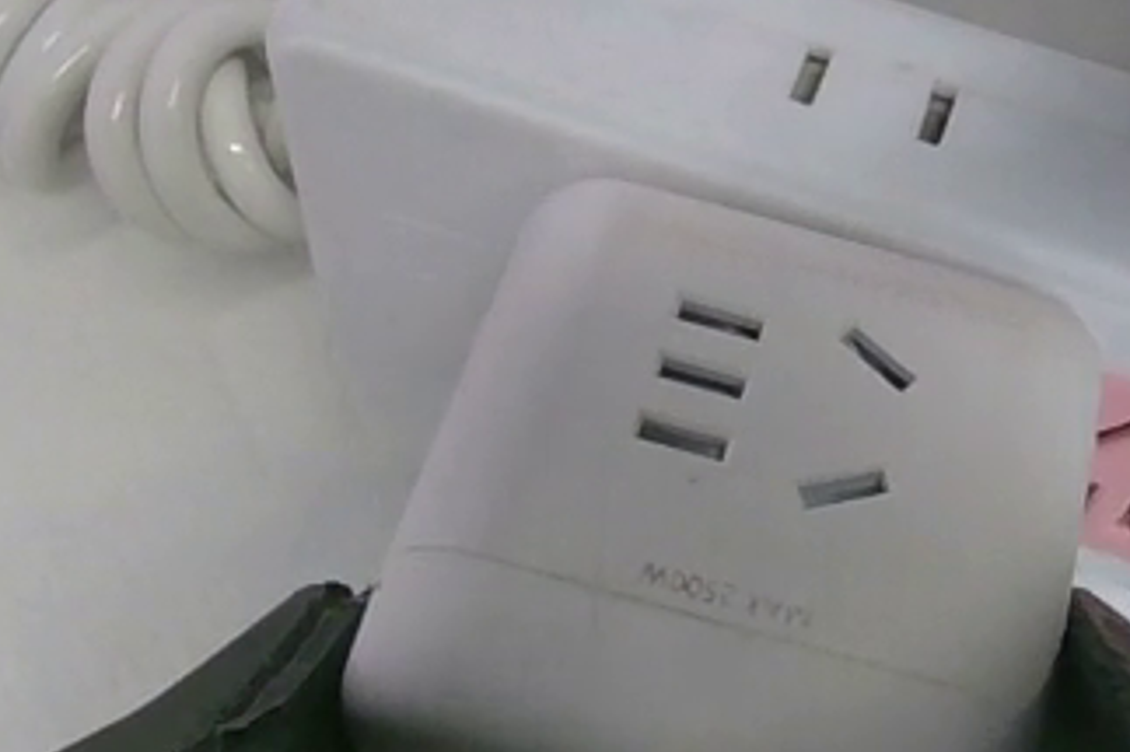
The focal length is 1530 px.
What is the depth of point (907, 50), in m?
0.16
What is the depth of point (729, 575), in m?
0.14
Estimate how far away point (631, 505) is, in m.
0.14
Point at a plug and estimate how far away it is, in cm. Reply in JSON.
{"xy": [708, 634], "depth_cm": 13.3}
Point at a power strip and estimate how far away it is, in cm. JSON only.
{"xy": [533, 47], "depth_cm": 15.5}
